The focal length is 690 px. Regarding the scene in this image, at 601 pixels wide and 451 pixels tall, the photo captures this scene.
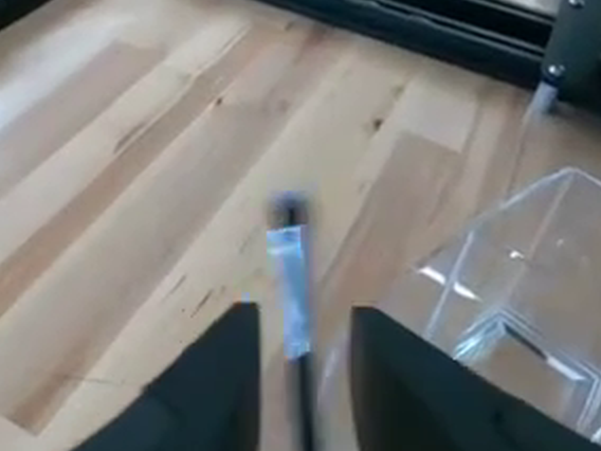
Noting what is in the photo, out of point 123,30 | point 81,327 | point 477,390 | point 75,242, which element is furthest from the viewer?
point 123,30

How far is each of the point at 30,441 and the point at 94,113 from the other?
19.1 cm

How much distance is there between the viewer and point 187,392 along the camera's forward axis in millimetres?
72

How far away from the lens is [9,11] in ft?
1.337

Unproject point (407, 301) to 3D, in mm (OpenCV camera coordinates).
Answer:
(45, 33, 298)

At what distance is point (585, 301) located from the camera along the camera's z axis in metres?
0.315

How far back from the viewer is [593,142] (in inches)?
16.10

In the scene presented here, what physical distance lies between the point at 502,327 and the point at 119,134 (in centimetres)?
20.8

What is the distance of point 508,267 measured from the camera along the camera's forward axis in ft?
1.060

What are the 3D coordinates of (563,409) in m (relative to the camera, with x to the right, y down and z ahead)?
(0.101, 0.071, 0.271)

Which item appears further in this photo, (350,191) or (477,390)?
(350,191)

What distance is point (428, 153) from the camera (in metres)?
0.377

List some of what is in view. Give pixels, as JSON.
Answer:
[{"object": "slim makeup brush", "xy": [295, 312]}]

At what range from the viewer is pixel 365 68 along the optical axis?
1.421ft

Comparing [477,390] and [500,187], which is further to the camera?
[500,187]

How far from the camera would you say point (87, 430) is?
0.762 ft

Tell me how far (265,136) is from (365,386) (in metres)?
0.283

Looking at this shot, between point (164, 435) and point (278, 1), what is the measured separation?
44.5cm
